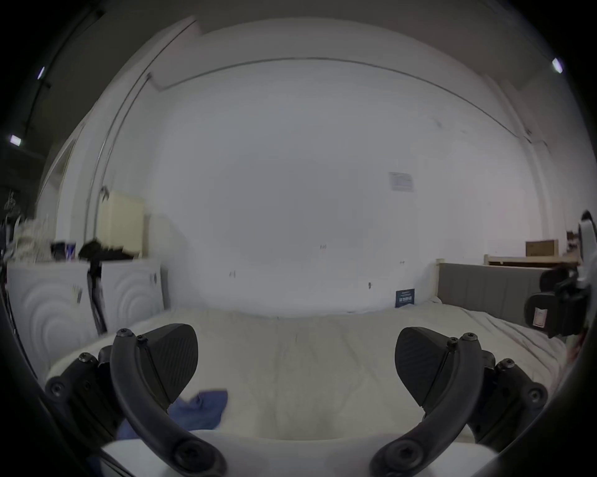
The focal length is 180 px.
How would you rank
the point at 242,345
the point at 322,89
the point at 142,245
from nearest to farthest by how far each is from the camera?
the point at 242,345 < the point at 142,245 < the point at 322,89

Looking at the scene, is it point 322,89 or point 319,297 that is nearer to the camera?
point 319,297

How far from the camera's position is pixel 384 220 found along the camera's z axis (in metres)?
1.21

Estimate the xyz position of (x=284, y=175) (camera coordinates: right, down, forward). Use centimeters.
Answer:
(-10.1, -46.8, 123.6)

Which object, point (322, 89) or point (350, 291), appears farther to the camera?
point (322, 89)

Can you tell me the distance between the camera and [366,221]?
1.21 meters

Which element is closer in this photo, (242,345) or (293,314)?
(242,345)

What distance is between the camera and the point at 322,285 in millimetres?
1182

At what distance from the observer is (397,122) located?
1271mm

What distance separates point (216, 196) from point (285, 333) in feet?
3.51

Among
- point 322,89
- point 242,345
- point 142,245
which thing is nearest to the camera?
point 242,345

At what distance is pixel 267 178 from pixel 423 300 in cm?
155.8

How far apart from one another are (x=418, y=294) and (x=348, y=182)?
103.9cm

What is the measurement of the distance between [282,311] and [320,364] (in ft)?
2.17

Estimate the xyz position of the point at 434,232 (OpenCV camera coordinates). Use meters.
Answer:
(1.127, -0.055, 1.194)

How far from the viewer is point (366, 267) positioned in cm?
118.8

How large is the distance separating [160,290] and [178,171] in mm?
1014

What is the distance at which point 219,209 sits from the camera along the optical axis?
1.23 meters

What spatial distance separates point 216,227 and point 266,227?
15.41 inches

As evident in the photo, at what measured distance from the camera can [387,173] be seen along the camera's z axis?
48.63 inches

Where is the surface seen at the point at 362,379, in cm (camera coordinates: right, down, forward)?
(20.4, 45.3, 43.1)

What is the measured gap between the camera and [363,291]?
117.5 centimetres

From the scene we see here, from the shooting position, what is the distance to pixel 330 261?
119.4cm
